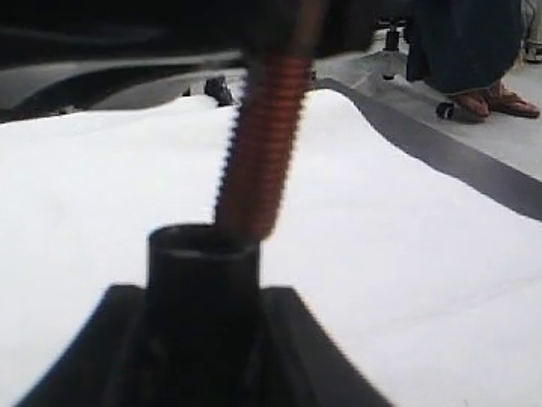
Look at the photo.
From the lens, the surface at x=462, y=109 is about 2.866 m away.
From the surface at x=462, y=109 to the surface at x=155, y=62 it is 2.877 m.
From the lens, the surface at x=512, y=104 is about 2.888 m away.
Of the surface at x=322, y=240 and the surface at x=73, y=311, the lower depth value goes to the surface at x=73, y=311.
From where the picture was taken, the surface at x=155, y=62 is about 0.107 m away.
